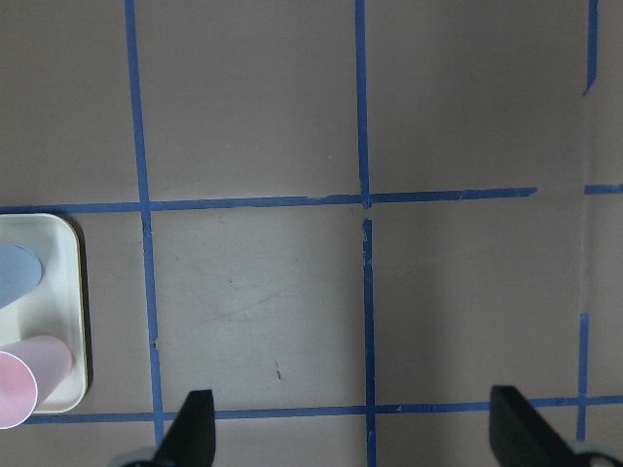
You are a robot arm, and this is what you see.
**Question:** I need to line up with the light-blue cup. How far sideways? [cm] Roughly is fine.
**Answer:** 31cm to the left.

